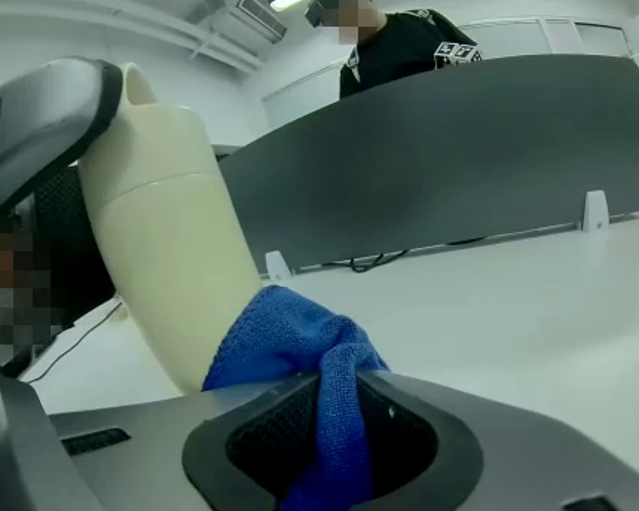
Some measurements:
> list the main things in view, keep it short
cream cylinder, blue cloth, gripper, white table, dark divider, person in black shirt, cables
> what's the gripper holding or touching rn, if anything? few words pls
a blue cloth, and possibly a cream cylinder
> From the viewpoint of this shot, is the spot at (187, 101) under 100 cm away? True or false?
False
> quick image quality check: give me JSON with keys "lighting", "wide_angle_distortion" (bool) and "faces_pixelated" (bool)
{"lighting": "bright indoor", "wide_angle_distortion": true, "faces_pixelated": true}
